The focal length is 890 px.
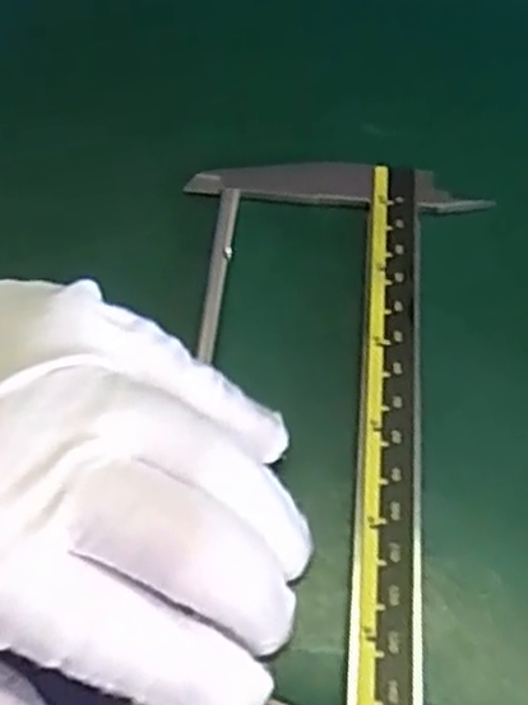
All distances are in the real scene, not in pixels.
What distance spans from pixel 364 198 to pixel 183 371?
9.5 centimetres

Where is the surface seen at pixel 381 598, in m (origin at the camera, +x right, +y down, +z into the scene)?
(0.028, 0.057, 0.224)

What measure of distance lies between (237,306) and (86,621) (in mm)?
107

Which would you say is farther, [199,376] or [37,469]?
[199,376]

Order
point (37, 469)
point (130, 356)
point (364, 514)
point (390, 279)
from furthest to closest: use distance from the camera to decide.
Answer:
point (390, 279), point (364, 514), point (130, 356), point (37, 469)

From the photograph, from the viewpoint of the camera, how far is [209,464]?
0.671 feet

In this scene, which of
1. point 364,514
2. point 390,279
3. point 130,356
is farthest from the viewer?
point 390,279

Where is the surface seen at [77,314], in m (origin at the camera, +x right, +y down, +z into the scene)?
(-0.044, -0.009, 0.209)

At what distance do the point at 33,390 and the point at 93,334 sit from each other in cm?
2.2

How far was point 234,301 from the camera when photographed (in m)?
0.27

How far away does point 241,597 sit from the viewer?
204 millimetres

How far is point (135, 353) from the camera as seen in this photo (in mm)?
214

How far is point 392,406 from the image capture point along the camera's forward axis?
0.809 feet

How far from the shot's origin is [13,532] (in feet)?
0.60

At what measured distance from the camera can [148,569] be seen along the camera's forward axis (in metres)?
0.19

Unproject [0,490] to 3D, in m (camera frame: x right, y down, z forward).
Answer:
(-0.052, 0.027, 0.184)

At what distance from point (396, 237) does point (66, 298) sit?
0.355ft

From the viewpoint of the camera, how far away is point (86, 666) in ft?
0.63

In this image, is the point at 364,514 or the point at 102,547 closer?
the point at 102,547

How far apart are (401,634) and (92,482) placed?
0.08 meters

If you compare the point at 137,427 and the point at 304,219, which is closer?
the point at 137,427

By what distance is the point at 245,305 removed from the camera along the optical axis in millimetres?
268

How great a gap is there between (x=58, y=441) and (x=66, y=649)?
40 millimetres
